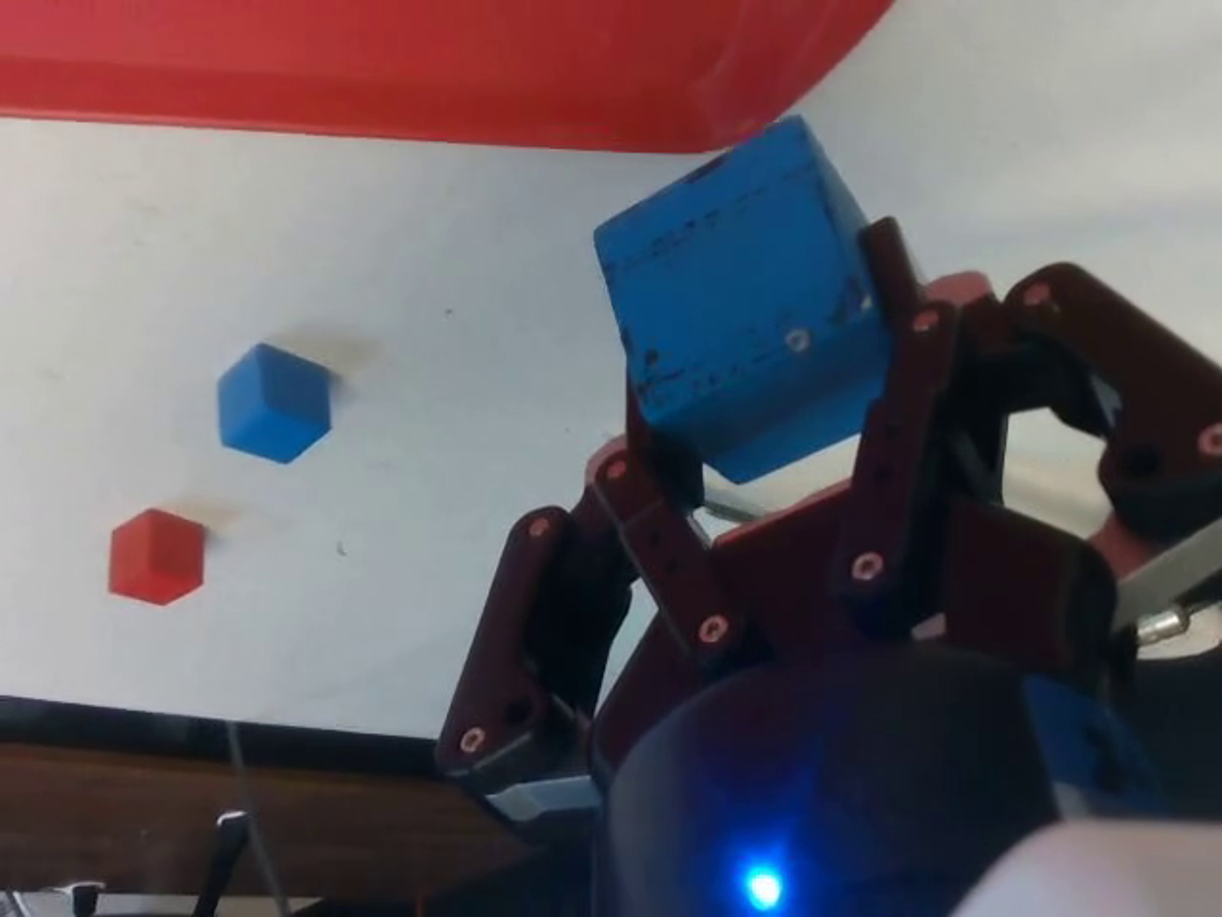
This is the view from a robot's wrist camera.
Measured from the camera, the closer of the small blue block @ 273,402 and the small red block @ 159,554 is the small blue block.
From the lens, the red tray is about 324 millimetres away.
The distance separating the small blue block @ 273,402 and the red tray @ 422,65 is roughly 140 millimetres.
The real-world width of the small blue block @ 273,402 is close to 46 millimetres.
